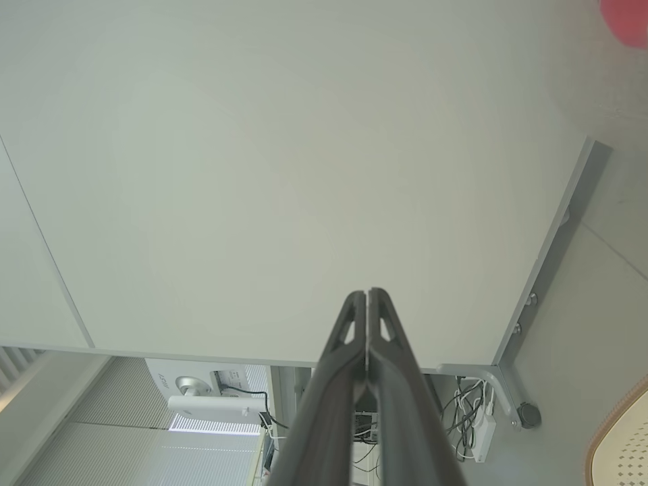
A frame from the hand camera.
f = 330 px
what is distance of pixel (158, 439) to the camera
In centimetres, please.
286.9
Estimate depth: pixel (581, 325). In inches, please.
25.9
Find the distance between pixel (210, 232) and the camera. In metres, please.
0.783
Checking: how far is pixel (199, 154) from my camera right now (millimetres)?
703
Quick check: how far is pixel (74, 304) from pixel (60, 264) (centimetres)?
12.3
